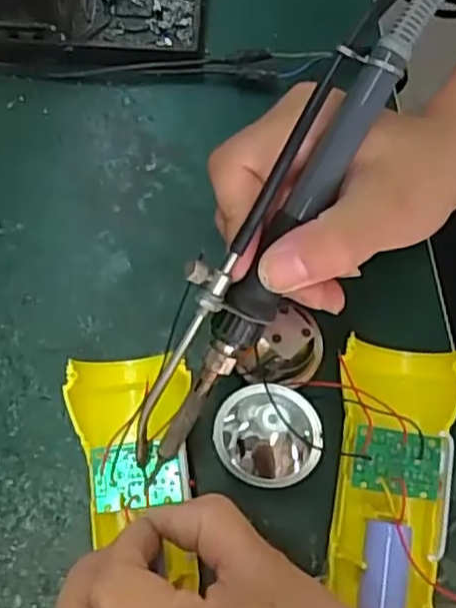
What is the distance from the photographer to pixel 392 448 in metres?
0.284

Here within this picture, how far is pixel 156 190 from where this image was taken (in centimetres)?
33.9

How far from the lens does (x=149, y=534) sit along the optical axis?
0.835 ft

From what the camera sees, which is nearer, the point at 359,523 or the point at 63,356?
the point at 359,523

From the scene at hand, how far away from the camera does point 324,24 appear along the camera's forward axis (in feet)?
1.397

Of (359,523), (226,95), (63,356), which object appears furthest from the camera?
(226,95)

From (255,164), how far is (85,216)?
120 mm

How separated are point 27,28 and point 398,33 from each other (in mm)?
189

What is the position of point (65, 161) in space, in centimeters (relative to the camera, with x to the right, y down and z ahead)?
(-8.0, -7.1, 33.7)

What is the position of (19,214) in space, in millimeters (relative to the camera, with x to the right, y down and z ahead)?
(-101, -44, 332)

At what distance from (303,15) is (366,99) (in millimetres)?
211

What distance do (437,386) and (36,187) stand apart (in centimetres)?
20.9

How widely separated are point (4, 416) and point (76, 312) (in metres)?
0.056

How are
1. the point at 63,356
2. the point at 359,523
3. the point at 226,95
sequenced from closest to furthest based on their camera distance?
the point at 359,523 < the point at 63,356 < the point at 226,95

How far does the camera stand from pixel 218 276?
0.244 metres

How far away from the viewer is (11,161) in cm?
33.4

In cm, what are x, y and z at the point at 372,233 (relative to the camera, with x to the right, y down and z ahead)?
(4.9, -2.5, 24.0)

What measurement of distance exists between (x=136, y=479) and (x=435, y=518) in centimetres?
11.9

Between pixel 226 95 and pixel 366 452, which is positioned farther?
pixel 226 95

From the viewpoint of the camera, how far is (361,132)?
244mm

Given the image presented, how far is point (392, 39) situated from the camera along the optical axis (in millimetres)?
236

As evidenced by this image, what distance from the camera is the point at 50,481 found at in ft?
0.990

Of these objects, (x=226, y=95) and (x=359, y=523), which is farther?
(x=226, y=95)
